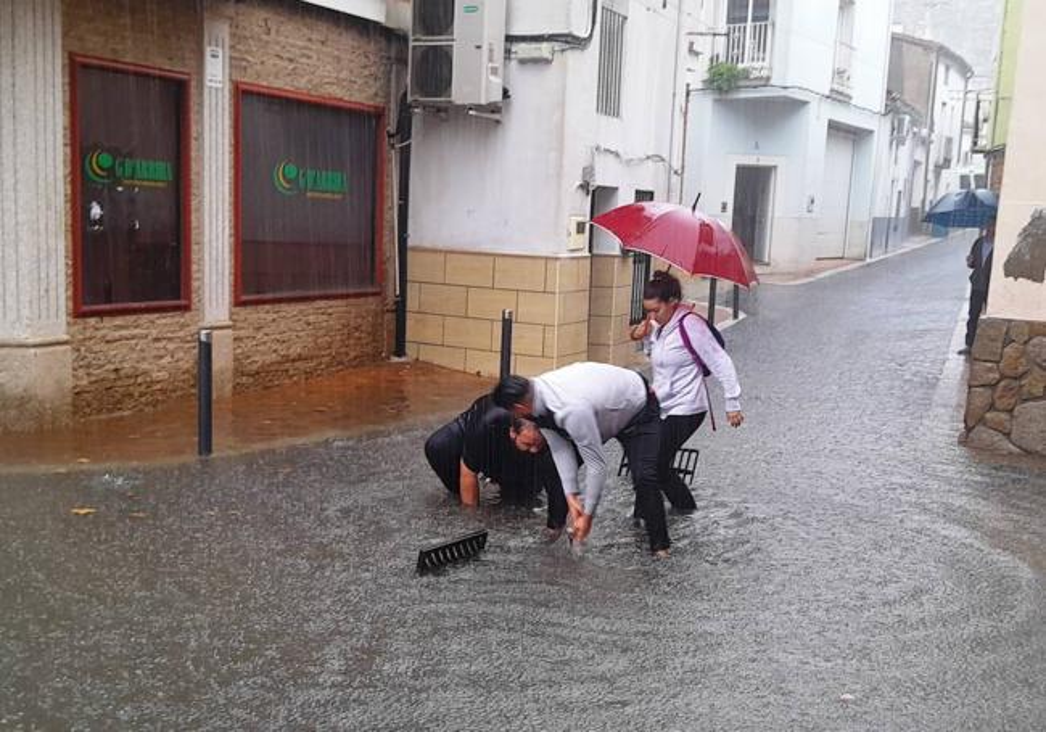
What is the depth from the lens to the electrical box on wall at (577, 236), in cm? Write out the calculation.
Edges: (578, 215), (577, 252)
Real size across the view ≈ 39.4 cm
Apparent size = √((578 - 577)² + (252 - 215)²) = 37 px
Focal length ≈ 1170 px
Distance from the camera = focal length × real size / apparent size = 1170 × 39.4 / 37 = 1245.9 cm
